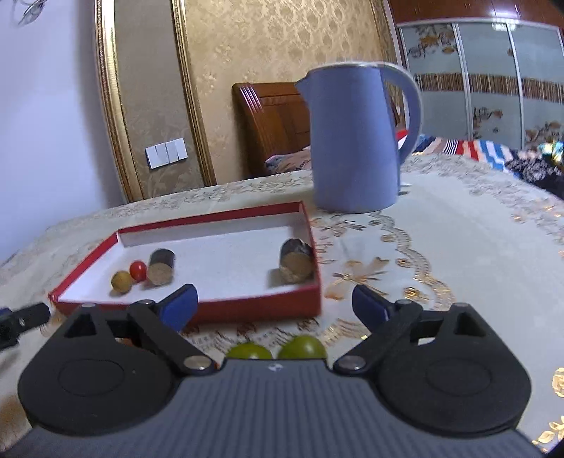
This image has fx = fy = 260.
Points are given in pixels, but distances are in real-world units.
Between the spot at pixel 304,228 and the spot at pixel 420,383, the distance is 312 millimeters.
The camera is separated from the spot at pixel 420,383 by 44 millimeters.
In the real scene, the spot at pixel 315,20 and the spot at pixel 347,181 are separated by 1836 millimeters, point to point.
Between the spot at pixel 371,178 and the spot at pixel 315,20, the one that comes first in depth is the spot at pixel 371,178.
From where the picture was taken, the spot at pixel 203,285 is about 281 millimeters away.
From the lens, the spot at pixel 347,181 is about 387 millimeters away.
From the lens, the spot at pixel 166,239 is about 399 millimeters away.
The z-distance from the camera to the spot at pixel 304,228 is 354 millimeters.
